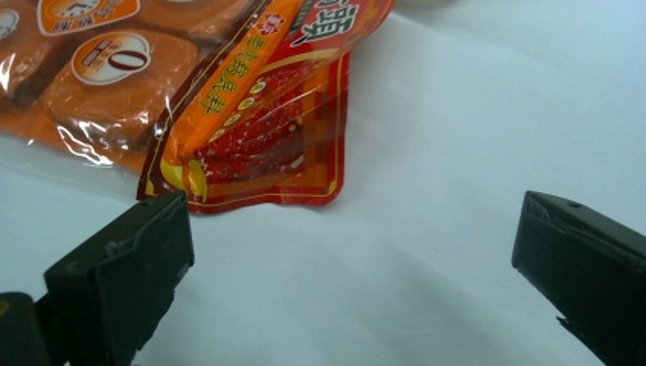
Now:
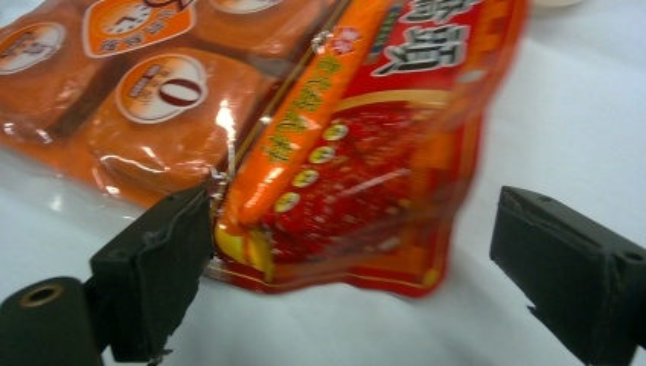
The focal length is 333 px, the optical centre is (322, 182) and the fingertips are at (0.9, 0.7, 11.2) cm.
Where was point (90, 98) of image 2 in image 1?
[45, 72]
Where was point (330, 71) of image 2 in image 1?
[257, 46]
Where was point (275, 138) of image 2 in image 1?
[210, 96]
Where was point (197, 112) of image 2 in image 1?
[142, 75]
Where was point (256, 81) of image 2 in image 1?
[193, 52]
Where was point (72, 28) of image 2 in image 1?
[26, 13]
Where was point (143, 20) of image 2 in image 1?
[93, 6]
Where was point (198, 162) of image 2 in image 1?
[144, 114]
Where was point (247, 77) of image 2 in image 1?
[185, 49]
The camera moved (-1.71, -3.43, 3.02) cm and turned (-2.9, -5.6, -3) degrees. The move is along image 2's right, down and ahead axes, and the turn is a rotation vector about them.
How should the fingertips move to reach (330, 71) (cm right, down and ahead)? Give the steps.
In image 1: (257, 46)
Lens distortion: small
Corrected for the turn = (257, 46) rotated by (2.9, 5.6, 3) degrees = (297, 25)
Parallax in y = 25 - 71 = -46 px
Pixels from centre = 25 - 182 = -157 px
Depth = (focal length × move down - pixels from centre × move ahead) / parallax = (333 × (-3.43) - (-157) × 3.02) / (-46) = (-1142.19 - (-474.14)) / (-46) = -668.05 / (-46) = 14.5 cm
Right of the camera = (x - centre x) × depth / focal length = (330 - 322) × 14.5 / 333 = 0.3 cm
Down from the camera = (y - centre y) × depth / focal length = (71 - 182) × 14.5 / 333 = -4.8 cm
From the fingertips = (right, down, depth) - fingertips = (0.3, -4.8, 14.5) - (0.9, 0.7, 11.2) = (-0.6, -5.5, 3.3) cm
Between the fingers? no
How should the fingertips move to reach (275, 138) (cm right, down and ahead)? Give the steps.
In image 1: (210, 96)
Lens distortion: small
Corrected for the turn = (210, 96) rotated by (2.9, 5.6, 3) degrees = (249, 75)
Parallax in y = 75 - 138 = -63 px
Pixels from centre = 75 - 182 = -107 px
Depth = (focal length × move down - pixels from centre × move ahead) / parallax = (333 × (-3.43) - (-107) × 3.02) / (-63) = (-1142.19 - (-323.14)) / (-63) = -819.05 / (-63) = 13.0 cm
Right of the camera = (x - centre x) × depth / focal length = (275 - 322) × 13.0 / 333 = -1.8 cm
Down from the camera = (y - centre y) × depth / focal length = (138 - 182) × 13.0 / 333 = -1.7 cm
From the fingertips = (right, down, depth) - fingertips = (-1.8, -1.7, 13.0) - (0.9, 0.7, 11.2) = (-2.7, -2.4, 1.8) cm
Between the fingers? no
